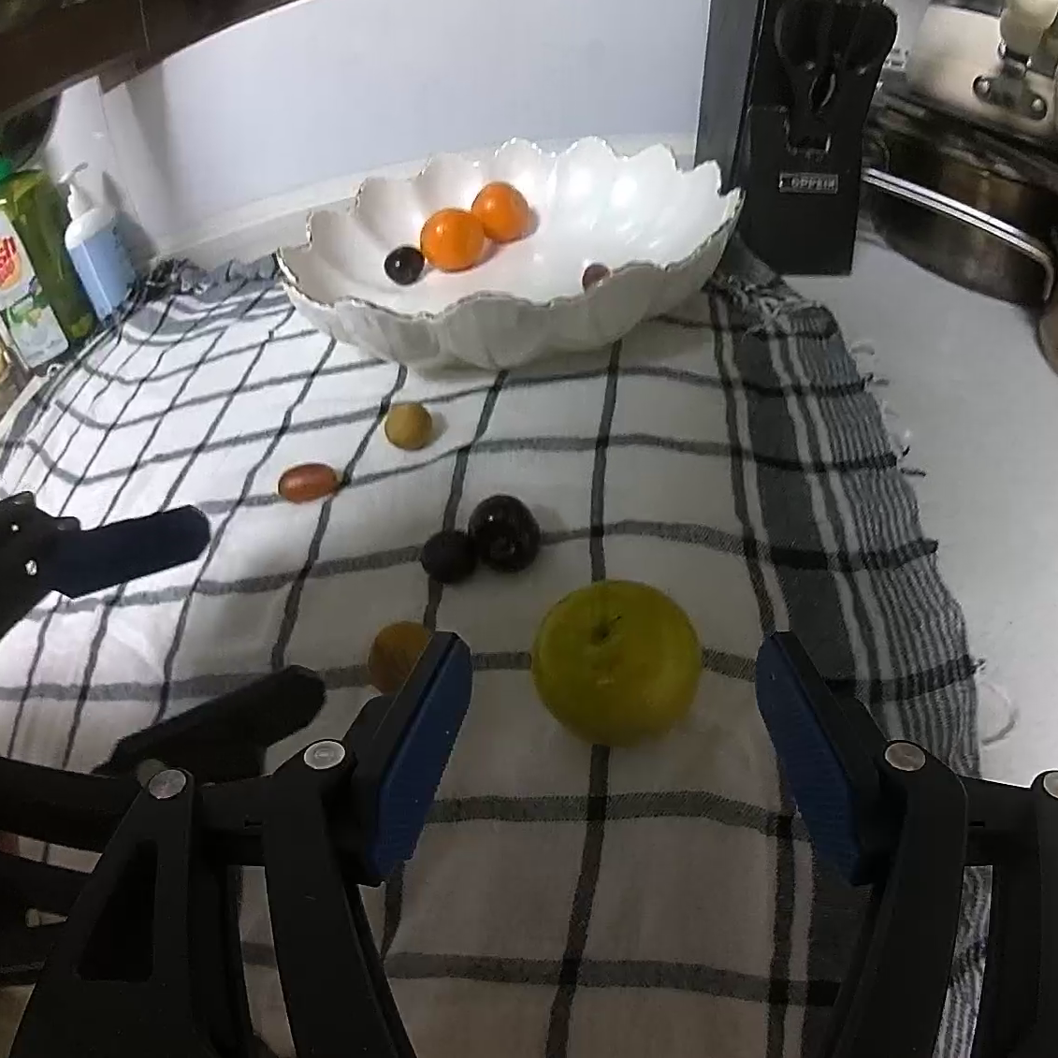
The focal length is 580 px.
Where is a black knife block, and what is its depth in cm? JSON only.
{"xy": [800, 210], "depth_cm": 33.8}
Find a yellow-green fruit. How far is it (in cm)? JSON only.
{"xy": [617, 659], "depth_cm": 14.3}
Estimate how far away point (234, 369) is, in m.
0.329
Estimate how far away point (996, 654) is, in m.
0.175
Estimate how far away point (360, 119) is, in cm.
40.4
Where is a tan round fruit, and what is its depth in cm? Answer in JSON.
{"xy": [399, 645], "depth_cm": 16.8}
